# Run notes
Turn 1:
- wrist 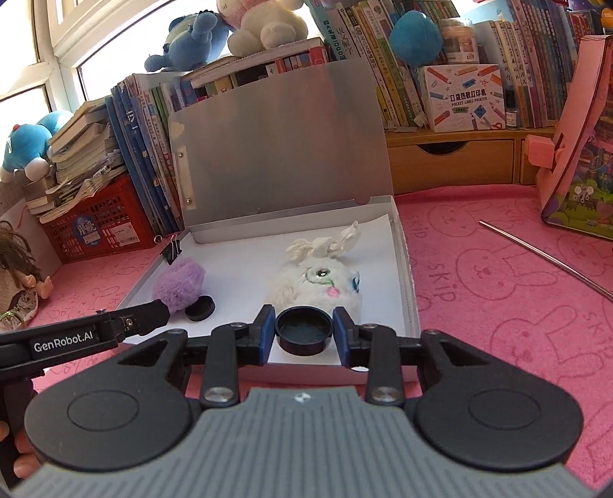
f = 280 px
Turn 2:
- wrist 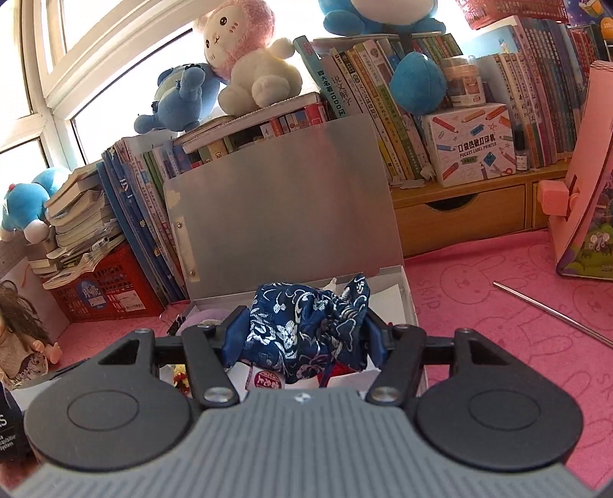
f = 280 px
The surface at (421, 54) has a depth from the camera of 26.9 centimetres.
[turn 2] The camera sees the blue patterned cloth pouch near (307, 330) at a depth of 11.8 centimetres.
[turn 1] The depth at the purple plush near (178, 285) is 27.3 centimetres.
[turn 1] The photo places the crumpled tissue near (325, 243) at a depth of 27.4 centimetres.
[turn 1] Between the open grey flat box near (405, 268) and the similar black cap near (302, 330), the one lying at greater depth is the open grey flat box.
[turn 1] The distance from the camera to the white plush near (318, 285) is 21.2 centimetres.
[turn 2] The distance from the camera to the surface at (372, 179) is 31.7 centimetres.
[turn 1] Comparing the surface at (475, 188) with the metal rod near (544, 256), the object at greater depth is the surface at (475, 188).
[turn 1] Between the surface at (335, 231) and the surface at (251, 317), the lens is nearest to the surface at (251, 317).
